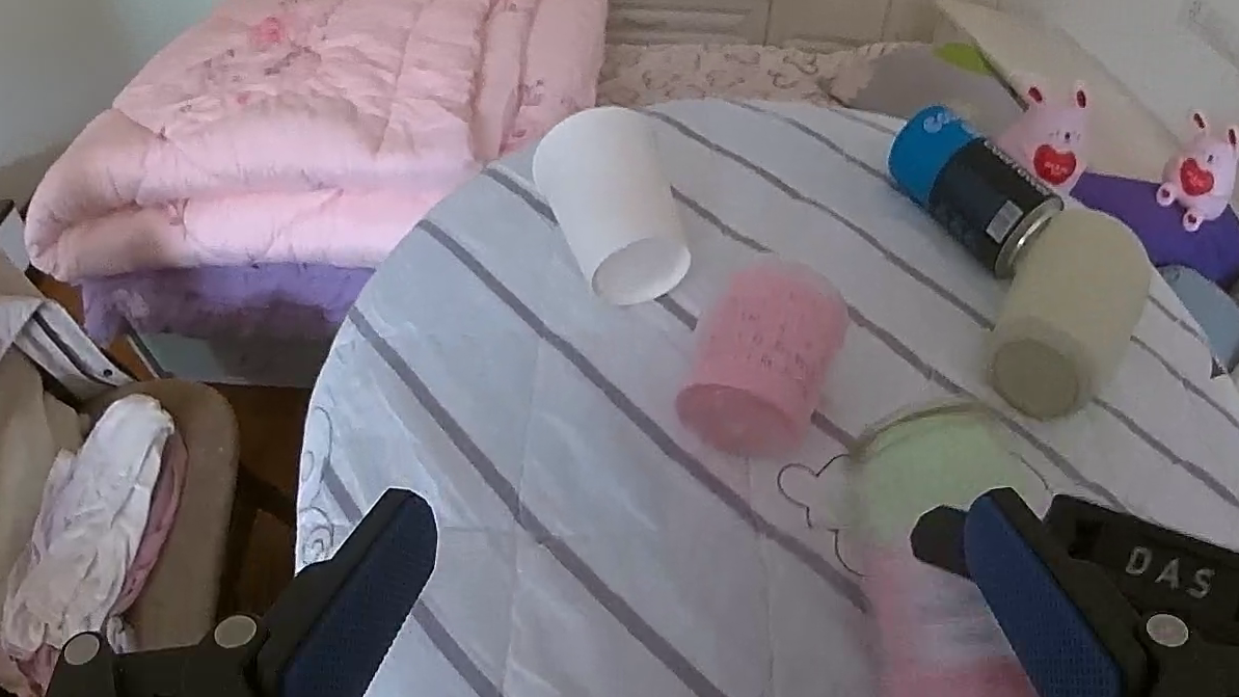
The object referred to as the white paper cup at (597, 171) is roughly 10.3 cm long.
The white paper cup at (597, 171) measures 5.8 cm across.
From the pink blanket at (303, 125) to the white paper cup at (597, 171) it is 62.8 cm.
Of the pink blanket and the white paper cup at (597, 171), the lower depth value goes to the white paper cup.
